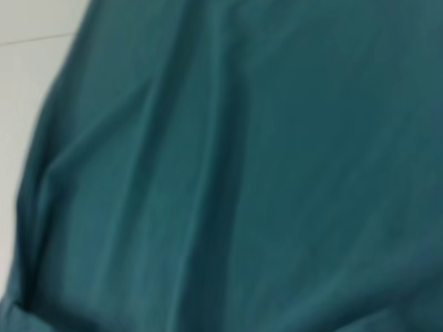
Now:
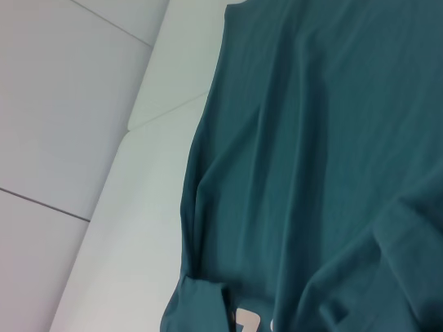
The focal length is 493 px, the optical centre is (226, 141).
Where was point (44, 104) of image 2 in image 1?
out of view
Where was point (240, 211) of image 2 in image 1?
[104, 222]
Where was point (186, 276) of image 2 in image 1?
[15, 304]
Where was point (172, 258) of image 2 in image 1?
out of view
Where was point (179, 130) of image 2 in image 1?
[23, 78]
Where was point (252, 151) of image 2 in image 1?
[131, 141]
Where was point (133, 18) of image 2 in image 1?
out of view
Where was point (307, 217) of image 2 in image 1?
[208, 263]
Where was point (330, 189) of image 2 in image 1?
[244, 230]
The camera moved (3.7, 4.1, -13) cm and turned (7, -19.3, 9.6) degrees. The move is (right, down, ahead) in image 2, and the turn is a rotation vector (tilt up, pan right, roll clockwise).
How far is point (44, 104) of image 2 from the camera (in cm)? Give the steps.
Match in image 1: out of view, so can't triangulate
Depth ≈ 96.2 cm
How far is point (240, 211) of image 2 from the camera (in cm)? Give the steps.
Match in image 1: (104, 222)
Lens distortion: small
Without the rotation = (104, 222) rotated by (-7, 19.3, -9.6) degrees = (291, 289)
Disparity in y = 289 - 211 = 78 px
Pixels from centre = 289 - 141 = 148 px
Depth = (focal length * move down - pixels from centre * move ahead) / disparity = (493 * 4.1 - 148 * (-13)) / 78 = (2021.3 - (-1924)) / 78 = 3945.3 / 78 = 50.6 cm
